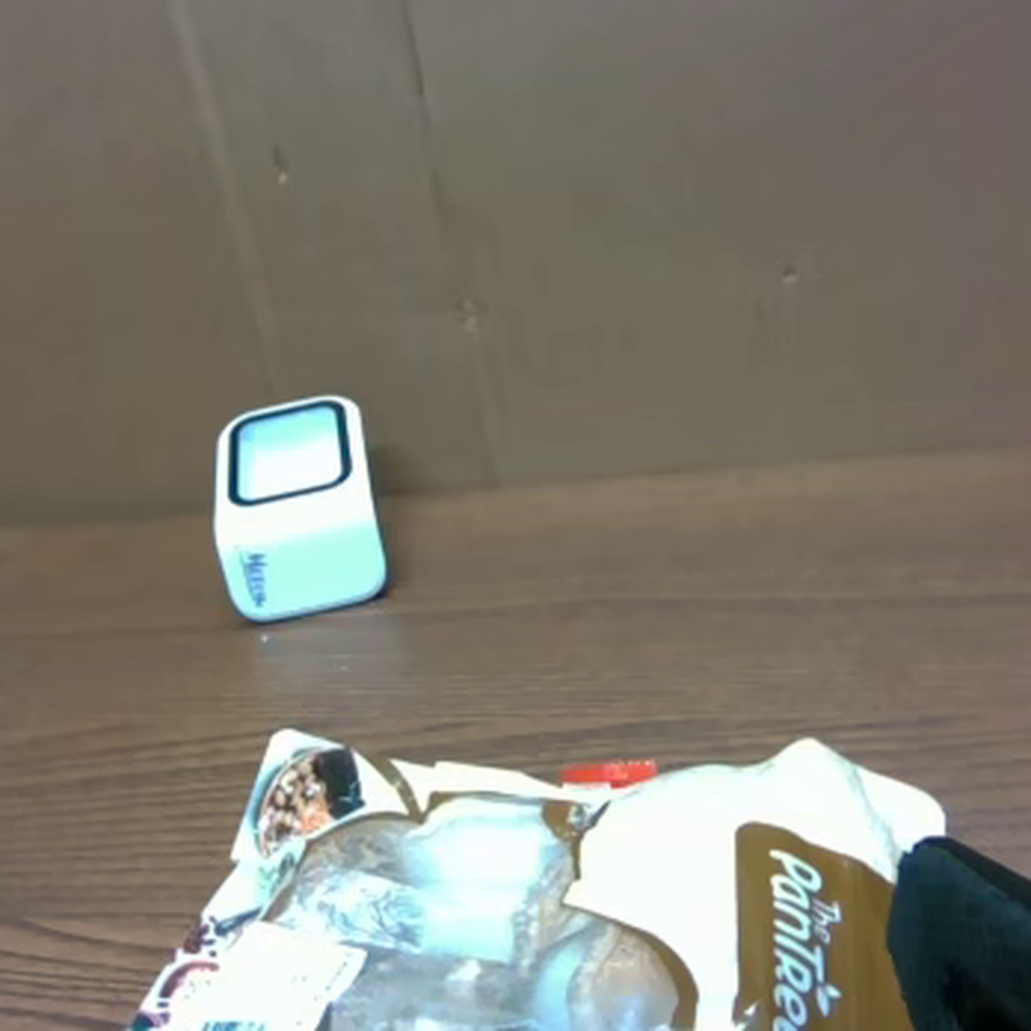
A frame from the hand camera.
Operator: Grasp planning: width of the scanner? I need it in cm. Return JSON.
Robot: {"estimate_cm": 9.0}
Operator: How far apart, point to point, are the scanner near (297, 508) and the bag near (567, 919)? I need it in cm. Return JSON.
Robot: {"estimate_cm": 31.4}
